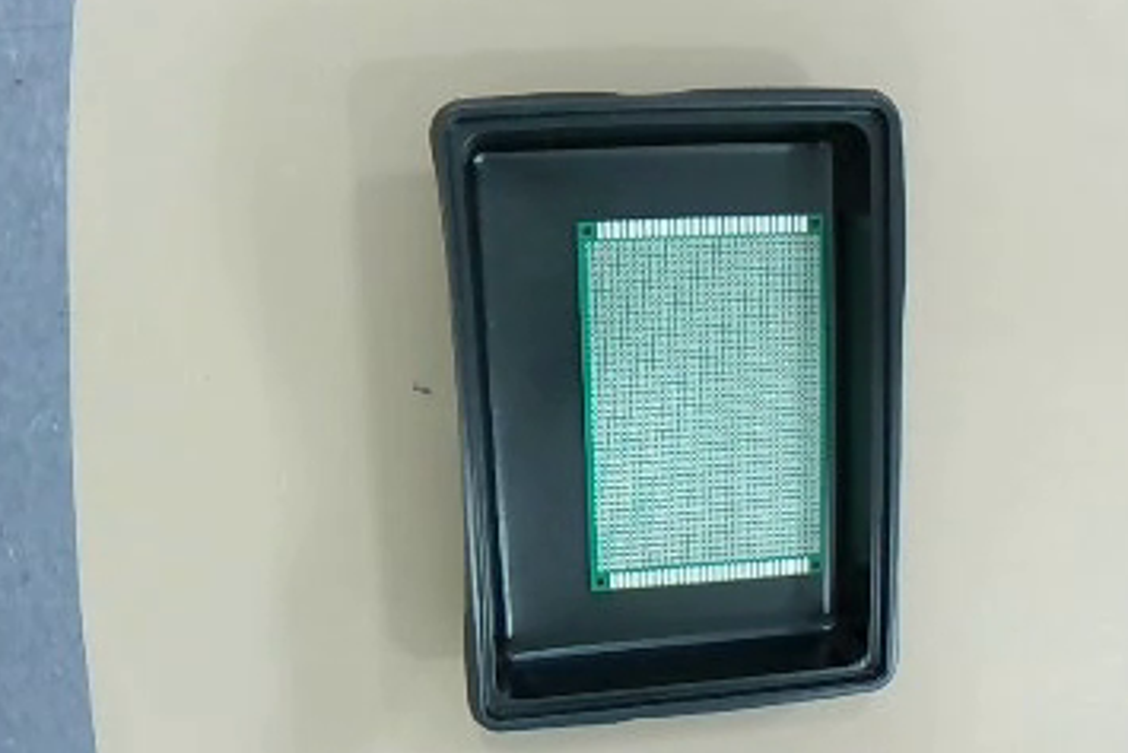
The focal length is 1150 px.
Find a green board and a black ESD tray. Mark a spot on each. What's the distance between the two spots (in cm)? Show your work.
Green board: at (700, 309), depth ≈ 35.3 cm
Black ESD tray: at (532, 166), depth ≈ 33.8 cm
Gap across the image ≈ 6.7 cm
Depth gap = 35.3 - 33.8 = 1.5 cm
Straight-line distance = √(gap across the image² + depth gap²) = √(6.7² + 1.5²) = 6.9 cm
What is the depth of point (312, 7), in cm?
32.4
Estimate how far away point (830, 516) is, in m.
0.369
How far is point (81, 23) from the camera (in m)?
0.320
